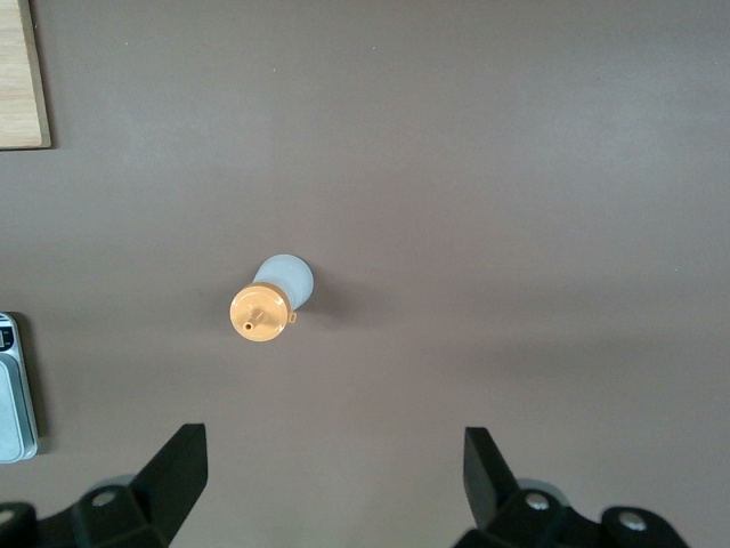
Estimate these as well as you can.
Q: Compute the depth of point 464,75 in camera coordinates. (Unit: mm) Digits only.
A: 511
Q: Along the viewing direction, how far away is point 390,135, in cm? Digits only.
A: 52.5
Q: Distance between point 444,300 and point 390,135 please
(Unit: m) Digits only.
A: 0.214
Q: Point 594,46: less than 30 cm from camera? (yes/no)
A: no
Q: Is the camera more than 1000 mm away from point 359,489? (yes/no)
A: no
